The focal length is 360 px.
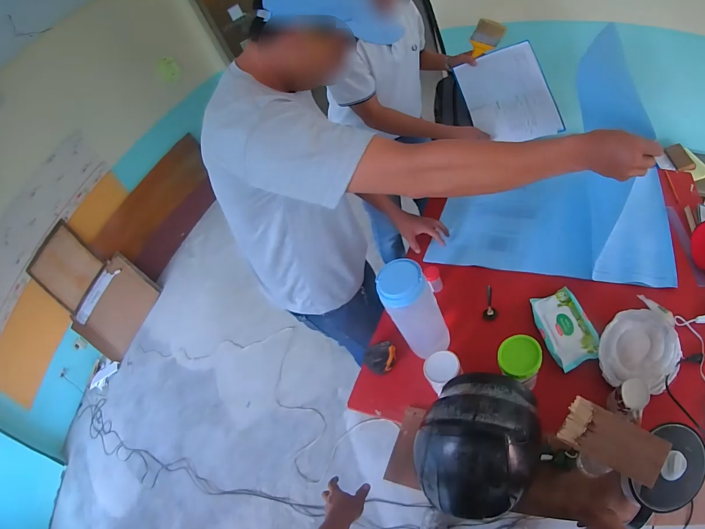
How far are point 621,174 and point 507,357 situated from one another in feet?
1.31

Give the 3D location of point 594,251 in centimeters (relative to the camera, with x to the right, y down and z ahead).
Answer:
(61.8, -4.3, 77.1)

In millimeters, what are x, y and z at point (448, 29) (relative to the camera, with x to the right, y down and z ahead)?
(399, -1090, 1349)

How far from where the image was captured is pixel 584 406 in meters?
0.43

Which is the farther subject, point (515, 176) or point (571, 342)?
point (571, 342)

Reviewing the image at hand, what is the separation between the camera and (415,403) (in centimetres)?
80.9

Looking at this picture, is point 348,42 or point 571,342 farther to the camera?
point 571,342

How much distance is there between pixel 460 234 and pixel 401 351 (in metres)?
0.41

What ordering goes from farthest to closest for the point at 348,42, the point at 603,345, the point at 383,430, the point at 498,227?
the point at 383,430 → the point at 498,227 → the point at 603,345 → the point at 348,42

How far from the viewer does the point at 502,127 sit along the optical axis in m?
0.97

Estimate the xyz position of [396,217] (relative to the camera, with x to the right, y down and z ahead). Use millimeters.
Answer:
(122, -132, 996)

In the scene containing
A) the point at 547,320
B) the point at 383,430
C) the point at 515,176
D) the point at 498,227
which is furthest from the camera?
the point at 383,430

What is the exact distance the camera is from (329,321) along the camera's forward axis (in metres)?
0.99

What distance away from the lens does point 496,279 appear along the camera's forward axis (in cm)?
88.9

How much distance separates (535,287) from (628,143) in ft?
1.64

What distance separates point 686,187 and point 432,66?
97.9 cm

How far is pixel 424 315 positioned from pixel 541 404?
33.0 centimetres

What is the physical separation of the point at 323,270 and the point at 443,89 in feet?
3.99

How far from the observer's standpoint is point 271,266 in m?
0.81

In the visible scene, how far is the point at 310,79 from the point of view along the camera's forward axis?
0.59m

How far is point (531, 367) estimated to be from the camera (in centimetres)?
60.2

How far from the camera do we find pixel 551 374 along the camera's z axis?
67.5cm

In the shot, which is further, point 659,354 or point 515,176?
point 659,354
